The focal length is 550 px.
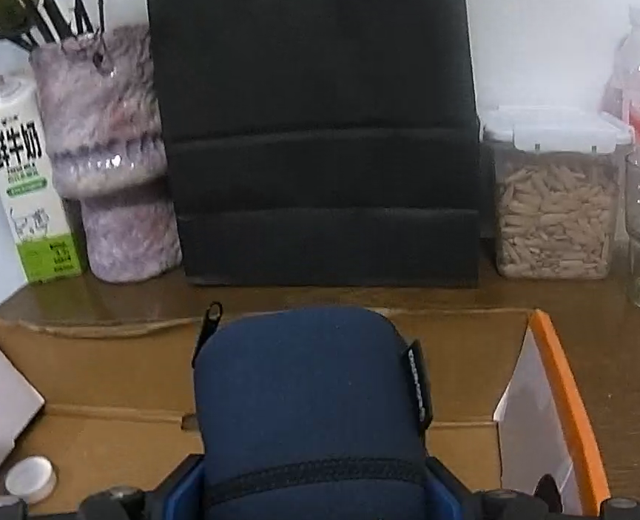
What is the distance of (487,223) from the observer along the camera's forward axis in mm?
431

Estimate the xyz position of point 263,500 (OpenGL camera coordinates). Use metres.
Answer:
(-0.012, -0.051, -0.109)

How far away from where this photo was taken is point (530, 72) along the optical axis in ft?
1.50

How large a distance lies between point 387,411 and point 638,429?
0.687 feet

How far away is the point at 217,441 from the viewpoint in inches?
4.99

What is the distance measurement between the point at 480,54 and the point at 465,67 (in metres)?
0.12

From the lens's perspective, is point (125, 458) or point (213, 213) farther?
point (213, 213)

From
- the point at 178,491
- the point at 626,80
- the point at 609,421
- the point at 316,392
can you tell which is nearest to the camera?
the point at 178,491

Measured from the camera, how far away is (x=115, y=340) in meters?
0.29

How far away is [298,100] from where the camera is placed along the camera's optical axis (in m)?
0.41

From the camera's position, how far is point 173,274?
1.715ft

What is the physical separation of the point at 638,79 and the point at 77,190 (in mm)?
497

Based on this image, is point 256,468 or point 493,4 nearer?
point 256,468

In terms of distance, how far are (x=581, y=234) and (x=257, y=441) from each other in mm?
359

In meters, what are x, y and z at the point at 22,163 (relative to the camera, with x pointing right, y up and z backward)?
(-0.305, 0.109, -0.507)

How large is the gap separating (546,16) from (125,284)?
1.539ft

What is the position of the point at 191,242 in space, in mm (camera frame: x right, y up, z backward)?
(-113, 17, -476)

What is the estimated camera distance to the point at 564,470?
6.59 inches

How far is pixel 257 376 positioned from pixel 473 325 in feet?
0.49

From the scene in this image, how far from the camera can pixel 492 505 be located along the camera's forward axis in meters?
0.09

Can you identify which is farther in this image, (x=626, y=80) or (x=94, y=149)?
(x=94, y=149)

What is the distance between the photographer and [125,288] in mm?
508

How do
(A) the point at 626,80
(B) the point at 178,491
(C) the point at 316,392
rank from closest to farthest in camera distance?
(B) the point at 178,491 → (C) the point at 316,392 → (A) the point at 626,80
